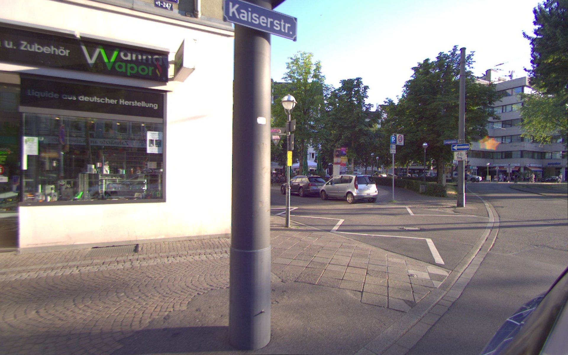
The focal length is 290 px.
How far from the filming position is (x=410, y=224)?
9.47 m

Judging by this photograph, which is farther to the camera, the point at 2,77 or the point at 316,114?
the point at 316,114

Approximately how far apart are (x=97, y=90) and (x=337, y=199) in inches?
563

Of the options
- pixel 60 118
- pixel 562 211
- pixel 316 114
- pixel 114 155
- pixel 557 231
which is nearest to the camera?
pixel 60 118

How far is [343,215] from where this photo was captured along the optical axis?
36.3 feet

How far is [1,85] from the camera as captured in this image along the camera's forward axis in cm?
554

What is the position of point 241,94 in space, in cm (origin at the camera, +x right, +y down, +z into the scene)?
(-33, -66, 254)

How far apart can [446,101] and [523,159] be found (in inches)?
2768

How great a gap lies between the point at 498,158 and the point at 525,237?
88.1 metres

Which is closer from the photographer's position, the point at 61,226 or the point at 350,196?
the point at 61,226

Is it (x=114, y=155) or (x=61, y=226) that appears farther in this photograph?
(x=114, y=155)

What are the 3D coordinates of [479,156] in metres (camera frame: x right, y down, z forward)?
(51.06, -4.25, 75.21)

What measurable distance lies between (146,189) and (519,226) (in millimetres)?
10302

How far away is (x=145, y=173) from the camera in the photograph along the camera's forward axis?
6125 millimetres

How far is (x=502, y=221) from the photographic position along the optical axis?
970 centimetres

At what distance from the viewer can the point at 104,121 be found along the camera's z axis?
619cm

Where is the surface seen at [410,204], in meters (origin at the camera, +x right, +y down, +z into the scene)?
(6.70, 1.49, 15.10)

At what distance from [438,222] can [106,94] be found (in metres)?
9.78

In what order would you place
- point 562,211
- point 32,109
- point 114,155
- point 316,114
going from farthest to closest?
point 316,114, point 562,211, point 114,155, point 32,109

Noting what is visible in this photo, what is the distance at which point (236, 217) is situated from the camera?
9.86m

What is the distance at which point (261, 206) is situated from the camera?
45.2ft

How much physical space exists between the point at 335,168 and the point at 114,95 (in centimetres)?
2277

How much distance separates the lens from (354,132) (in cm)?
2056
